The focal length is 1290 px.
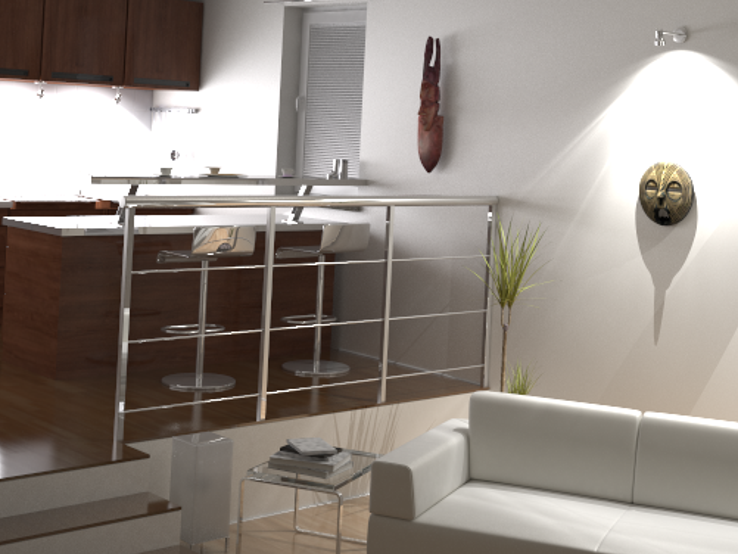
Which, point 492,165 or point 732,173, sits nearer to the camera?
point 732,173

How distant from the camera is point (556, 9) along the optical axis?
21.9 ft

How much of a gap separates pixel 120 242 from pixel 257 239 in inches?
35.7

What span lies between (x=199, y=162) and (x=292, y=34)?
128 centimetres

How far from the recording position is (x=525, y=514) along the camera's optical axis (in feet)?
16.5

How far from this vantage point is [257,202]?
236 inches

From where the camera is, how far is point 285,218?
8.13 m

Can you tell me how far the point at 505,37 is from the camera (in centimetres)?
696

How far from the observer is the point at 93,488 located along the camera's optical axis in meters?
5.33

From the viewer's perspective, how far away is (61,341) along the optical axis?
22.5ft

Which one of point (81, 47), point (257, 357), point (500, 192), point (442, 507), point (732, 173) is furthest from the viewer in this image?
point (81, 47)

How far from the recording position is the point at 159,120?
9.53 meters

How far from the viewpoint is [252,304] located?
7.65 meters

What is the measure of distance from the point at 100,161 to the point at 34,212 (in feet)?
3.52

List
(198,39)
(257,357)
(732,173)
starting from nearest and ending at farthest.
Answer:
(732,173) → (257,357) → (198,39)

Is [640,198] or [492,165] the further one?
[492,165]

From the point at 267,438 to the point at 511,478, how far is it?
130 centimetres

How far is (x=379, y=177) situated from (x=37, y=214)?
7.71 ft

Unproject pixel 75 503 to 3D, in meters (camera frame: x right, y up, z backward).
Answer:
(-1.15, -0.88, -5.29)

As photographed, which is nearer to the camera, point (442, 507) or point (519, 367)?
point (442, 507)

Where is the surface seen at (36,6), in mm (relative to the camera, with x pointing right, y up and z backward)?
(-2164, 1753, -8303)

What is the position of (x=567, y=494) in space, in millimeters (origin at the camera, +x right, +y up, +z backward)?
(808, -871, -5362)

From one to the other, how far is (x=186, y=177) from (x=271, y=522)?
6.39ft
